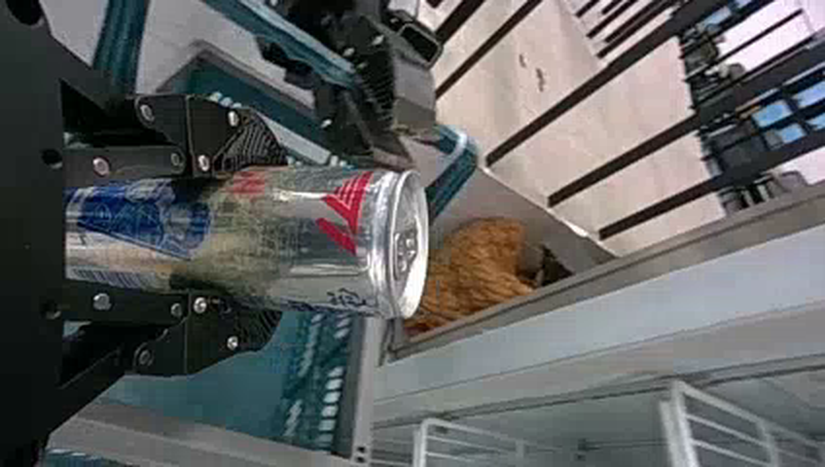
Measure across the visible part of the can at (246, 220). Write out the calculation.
Real span ~ 4.8 cm
Opposite edges: (243, 305), (249, 167)
Span in the image = sqrt((249 - 243)**2 + (305 - 167)**2) = 138 px
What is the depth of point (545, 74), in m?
1.94
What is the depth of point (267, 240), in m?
0.13
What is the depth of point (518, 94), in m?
1.67
